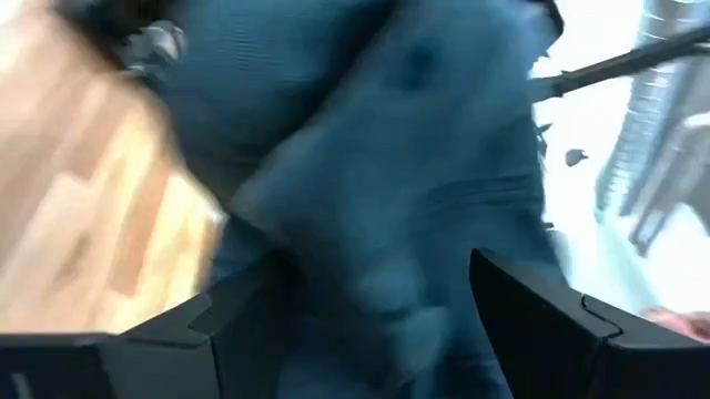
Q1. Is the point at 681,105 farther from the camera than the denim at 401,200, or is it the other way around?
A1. The point at 681,105.

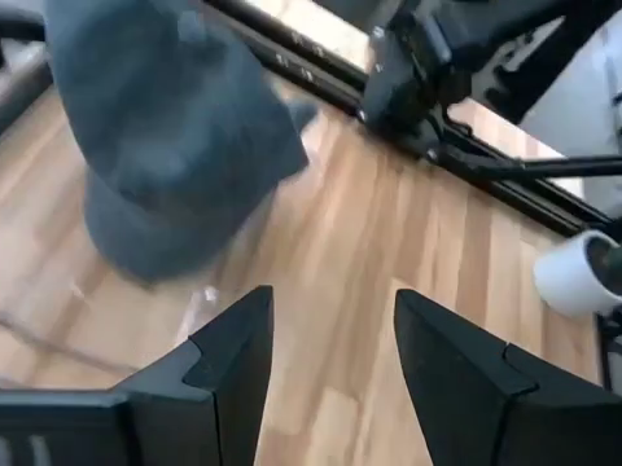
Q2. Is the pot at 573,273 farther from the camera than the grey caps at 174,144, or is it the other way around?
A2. The pot.

